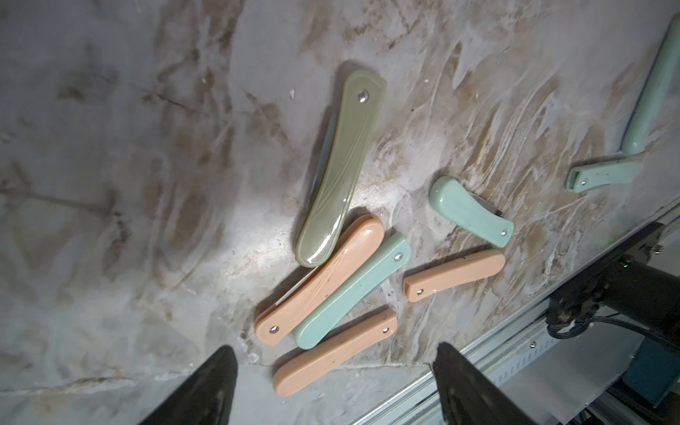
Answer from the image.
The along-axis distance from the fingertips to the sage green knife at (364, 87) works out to 2.6 in.
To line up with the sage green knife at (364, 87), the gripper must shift right.
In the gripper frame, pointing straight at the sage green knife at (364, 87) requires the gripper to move up.
